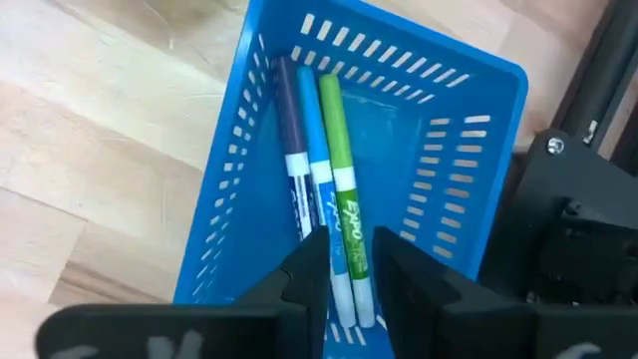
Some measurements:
- What's the depth of the green marker located at 342,171 in this frame, in centimeters? Just the number.
= 16.2
- How much distance separates the camera from the spot at pixel 385,248, in centimeters? Just the number.
= 8.8
- I'd like the distance from the camera to the blue marker located at 318,179. Give it in centimeters. Just the number.
= 15.9
- What is the distance between the camera and the spot at pixel 290,122, in centimeters? Just the number.
= 15.5
